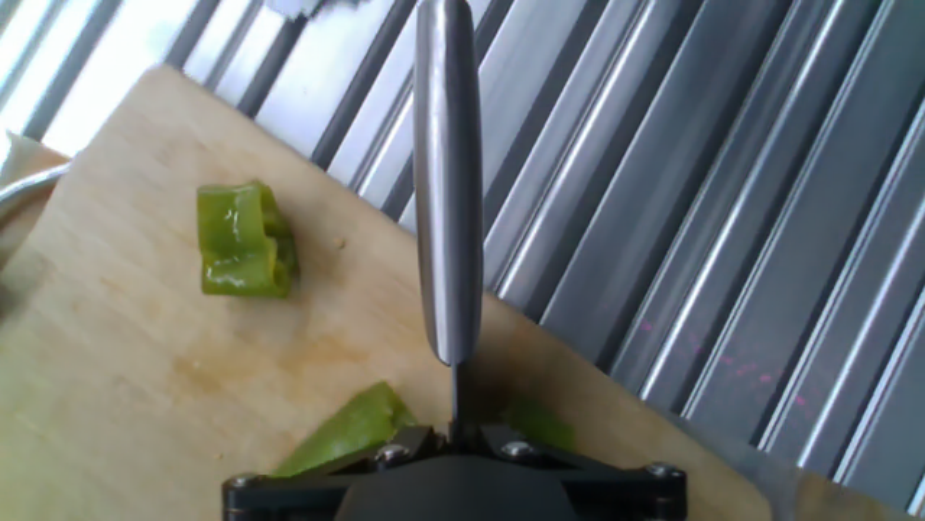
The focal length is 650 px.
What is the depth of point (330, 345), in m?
0.275
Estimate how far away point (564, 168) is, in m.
0.303
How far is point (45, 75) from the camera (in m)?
0.298
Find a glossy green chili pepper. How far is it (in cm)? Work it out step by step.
Position in the image: (246, 236)
Edge pixels: (243, 186), (251, 296)
Apparent size = √((251 - 243)² + (296 - 186)²) = 110 px
True size ≈ 4.3 cm
Distance from the camera = focal length × true size / apparent size = 650 × 4.3 / 110 = 25.4 cm
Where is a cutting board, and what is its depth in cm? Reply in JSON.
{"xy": [171, 384], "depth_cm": 27.4}
